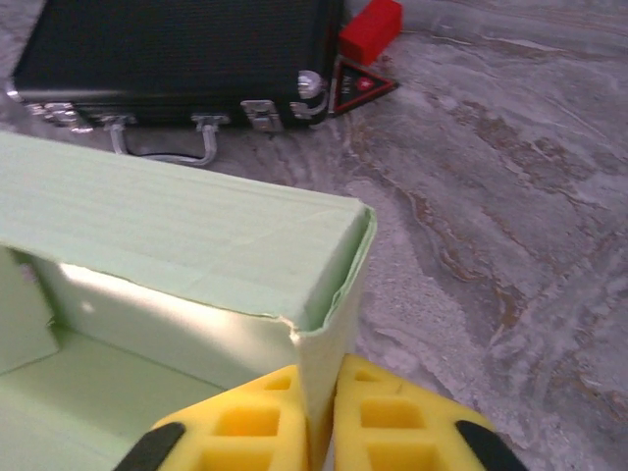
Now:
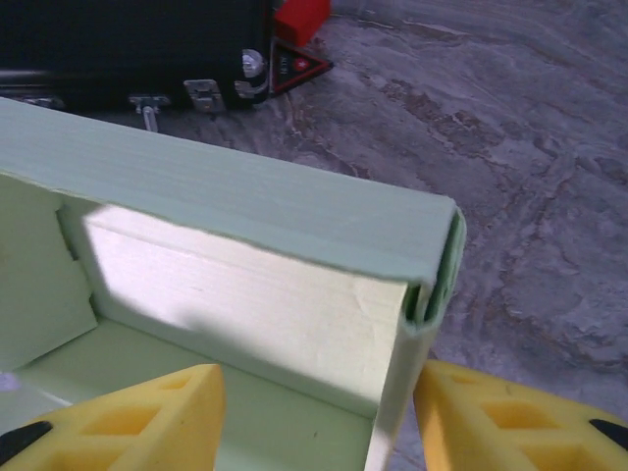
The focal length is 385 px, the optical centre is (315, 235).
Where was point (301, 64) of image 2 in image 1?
[365, 83]
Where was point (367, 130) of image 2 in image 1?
[430, 156]
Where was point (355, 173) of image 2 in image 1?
[412, 203]
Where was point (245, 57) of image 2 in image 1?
[302, 78]
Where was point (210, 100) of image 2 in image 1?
[267, 120]
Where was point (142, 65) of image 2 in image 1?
[204, 85]
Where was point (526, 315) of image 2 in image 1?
[606, 389]
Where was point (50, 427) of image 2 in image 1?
on the gripper
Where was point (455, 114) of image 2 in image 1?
[535, 141]
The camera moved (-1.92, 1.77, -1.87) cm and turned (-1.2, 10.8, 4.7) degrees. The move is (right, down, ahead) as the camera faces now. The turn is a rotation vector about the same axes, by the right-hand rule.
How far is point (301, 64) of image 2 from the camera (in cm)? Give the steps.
Match in image 1: (365, 83)
Lens distortion: small
Without the rotation = (365, 83) rotated by (1.2, -10.8, -4.7) degrees = (279, 74)
Parallax in x = 279 - 301 = -22 px
Pixels from centre = 279 - 315 = -36 px
Depth = (focal length · move right - pixels from centre · move ahead) / parallax = (385 · (-1.92) - (-36) · (-1.87)) / (-22) = (-739.2 - 67.32) / (-22) = -806.52 / (-22) = 36.7 cm
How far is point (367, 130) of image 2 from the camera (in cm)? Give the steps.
Match in image 1: (430, 156)
Lens distortion: small
Without the rotation = (430, 156) rotated by (1.2, -10.8, -4.7) degrees = (348, 145)
Parallax in x = 348 - 367 = -19 px
Pixels from centre = 348 - 315 = 33 px
Depth = (focal length · move right - pixels from centre · move ahead) / parallax = (385 · (-1.92) - 33 · (-1.87)) / (-19) = (-739.2 - (-61.71)) / (-19) = -677.49 / (-19) = 35.7 cm
